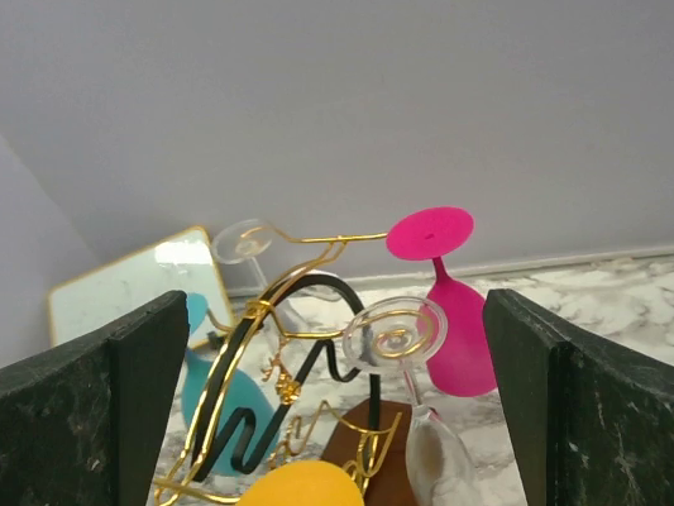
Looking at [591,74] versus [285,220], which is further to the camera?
[285,220]

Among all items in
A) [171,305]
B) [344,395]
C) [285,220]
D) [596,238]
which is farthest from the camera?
[285,220]

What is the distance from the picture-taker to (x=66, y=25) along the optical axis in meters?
0.699

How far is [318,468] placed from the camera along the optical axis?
0.269 m

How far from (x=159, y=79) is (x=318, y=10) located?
26.3cm

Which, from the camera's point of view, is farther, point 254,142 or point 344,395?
point 254,142

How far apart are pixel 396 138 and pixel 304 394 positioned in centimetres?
37.3

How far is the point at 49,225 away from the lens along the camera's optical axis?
2.987 feet

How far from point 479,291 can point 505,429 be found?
0.234 m

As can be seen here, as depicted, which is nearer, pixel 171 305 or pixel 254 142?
pixel 171 305

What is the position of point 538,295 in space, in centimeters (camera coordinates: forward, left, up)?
(68.4, -28.1, -5.9)

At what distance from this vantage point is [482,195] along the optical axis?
0.713 m

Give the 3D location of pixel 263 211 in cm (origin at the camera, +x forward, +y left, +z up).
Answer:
(83.3, 12.1, 6.9)

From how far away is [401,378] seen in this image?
0.646 metres

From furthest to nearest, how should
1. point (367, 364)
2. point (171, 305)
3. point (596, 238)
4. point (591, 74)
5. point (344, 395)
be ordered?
point (596, 238) → point (344, 395) → point (591, 74) → point (367, 364) → point (171, 305)

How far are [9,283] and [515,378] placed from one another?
0.916 meters

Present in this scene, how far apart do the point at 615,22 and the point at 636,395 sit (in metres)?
0.601

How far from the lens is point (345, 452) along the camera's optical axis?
56.0cm

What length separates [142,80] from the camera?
0.728 m

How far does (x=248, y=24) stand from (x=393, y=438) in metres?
0.542

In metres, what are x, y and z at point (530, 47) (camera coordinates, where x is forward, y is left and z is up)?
(0.570, -0.229, 0.244)

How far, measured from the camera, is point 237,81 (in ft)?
2.275

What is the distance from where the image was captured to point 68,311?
0.864 m
